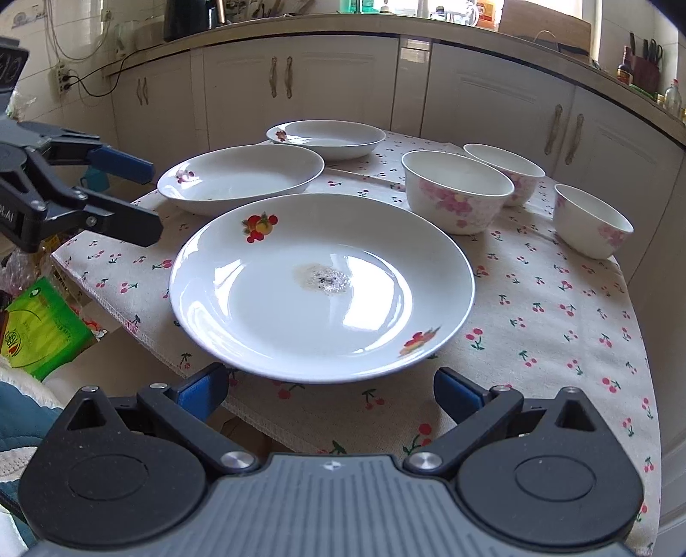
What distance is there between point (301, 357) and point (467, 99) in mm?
801

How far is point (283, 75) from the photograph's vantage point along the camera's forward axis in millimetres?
825

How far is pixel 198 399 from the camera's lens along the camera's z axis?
10.1 centimetres

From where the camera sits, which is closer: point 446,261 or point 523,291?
point 446,261

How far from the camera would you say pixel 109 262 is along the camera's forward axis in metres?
0.23

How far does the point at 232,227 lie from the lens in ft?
0.74

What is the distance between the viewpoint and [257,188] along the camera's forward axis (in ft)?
1.11

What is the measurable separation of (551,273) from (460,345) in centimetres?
14.8

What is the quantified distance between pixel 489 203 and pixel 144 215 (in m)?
0.24

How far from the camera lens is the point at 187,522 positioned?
3.8 centimetres

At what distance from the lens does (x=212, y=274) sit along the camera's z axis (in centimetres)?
19.8

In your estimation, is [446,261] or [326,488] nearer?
[326,488]

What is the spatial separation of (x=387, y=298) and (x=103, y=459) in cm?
17.6

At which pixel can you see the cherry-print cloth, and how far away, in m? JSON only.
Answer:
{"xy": [558, 326], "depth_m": 0.191}

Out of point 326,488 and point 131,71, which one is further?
point 131,71

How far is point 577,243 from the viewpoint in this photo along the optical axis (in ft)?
0.86

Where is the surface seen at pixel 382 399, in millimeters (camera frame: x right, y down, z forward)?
(24, 52, 151)

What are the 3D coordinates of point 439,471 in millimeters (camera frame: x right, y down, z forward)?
(21, 35, 54)
